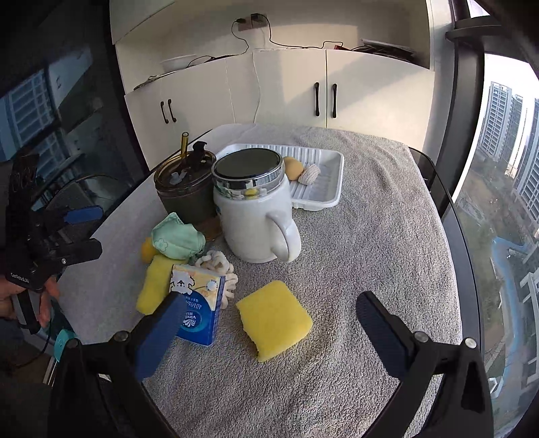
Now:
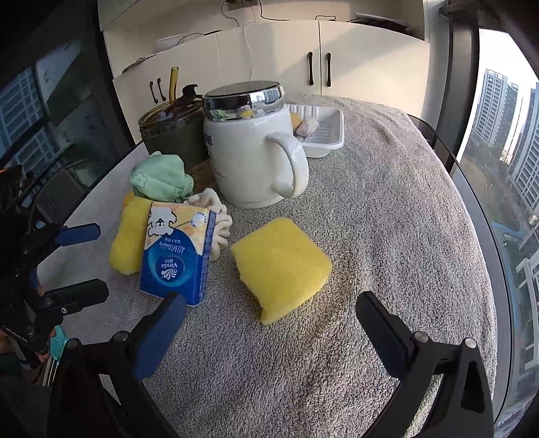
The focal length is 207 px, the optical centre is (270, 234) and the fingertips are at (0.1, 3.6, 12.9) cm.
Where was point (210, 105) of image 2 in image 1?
[219, 182]
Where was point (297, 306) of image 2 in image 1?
[285, 349]
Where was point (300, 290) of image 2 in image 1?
[287, 339]
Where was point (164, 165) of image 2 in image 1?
[182, 234]
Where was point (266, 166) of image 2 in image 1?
[266, 236]
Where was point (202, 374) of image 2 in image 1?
[212, 394]
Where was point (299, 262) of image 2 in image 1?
[287, 318]
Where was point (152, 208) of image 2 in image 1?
[173, 270]
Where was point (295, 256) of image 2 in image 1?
[284, 313]
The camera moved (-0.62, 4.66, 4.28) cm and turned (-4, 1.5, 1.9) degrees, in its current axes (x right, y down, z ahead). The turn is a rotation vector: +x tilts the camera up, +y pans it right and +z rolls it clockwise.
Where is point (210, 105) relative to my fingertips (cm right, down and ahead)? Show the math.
Same point in image 1: (219, 182)
Lens distortion: too large to triangulate
Depth by eye ≈ 14.4 cm
Right of the camera ≈ -5.0 cm
Down from the camera ≈ -10.8 cm
From the fingertips = (right, down, depth) - fingertips = (-5.0, -10.8, 14.4) - (0.1, 3.6, 12.9) = (-5.1, -14.4, 1.5) cm
Would closing now pinch that exact spot? no
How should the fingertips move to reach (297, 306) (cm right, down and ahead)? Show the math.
Same point in image 1: (285, 349)
Lens distortion: too large to triangulate
Depth by eye ≈ 13.3 cm
Right of the camera ≈ 1.8 cm
Down from the camera ≈ 4.9 cm
From the fingertips = (right, down, depth) - fingertips = (1.8, 4.9, 13.3) - (0.1, 3.6, 12.9) = (1.7, 1.3, 0.4) cm
Would closing now pinch that exact spot? maybe
